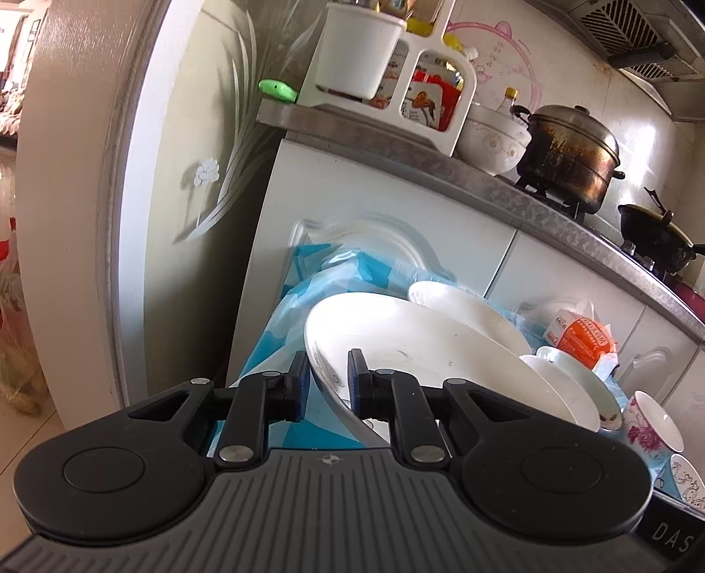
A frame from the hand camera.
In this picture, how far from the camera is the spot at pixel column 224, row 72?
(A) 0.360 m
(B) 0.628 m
A
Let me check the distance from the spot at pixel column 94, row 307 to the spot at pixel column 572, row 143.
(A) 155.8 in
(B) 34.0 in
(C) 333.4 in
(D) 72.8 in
B
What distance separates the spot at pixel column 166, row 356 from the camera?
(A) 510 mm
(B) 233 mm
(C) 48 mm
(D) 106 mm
A
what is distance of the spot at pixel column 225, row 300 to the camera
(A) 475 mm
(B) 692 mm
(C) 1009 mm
B
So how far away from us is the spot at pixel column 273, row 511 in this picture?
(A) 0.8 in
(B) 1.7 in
B
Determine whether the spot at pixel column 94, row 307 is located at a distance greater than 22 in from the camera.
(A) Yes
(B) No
B
